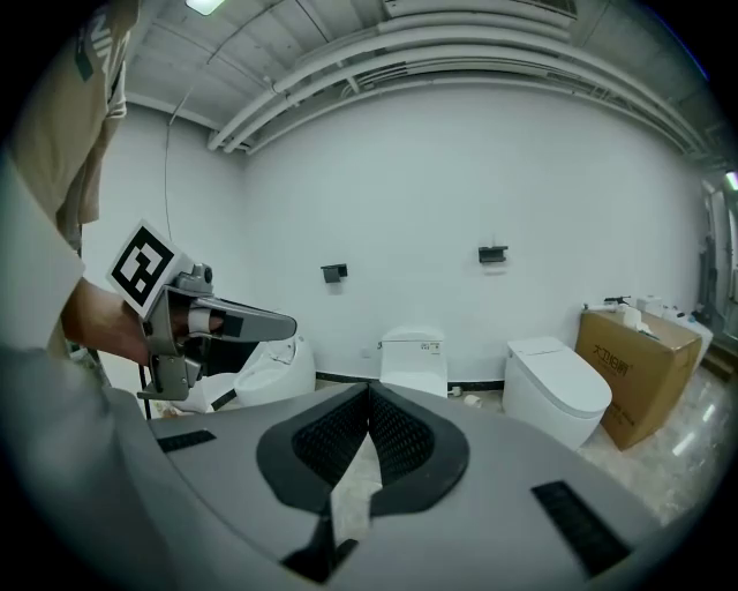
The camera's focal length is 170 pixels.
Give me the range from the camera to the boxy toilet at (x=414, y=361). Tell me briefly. 3.2 feet from the camera.
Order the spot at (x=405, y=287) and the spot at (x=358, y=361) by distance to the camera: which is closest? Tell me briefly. The closer one is the spot at (x=405, y=287).
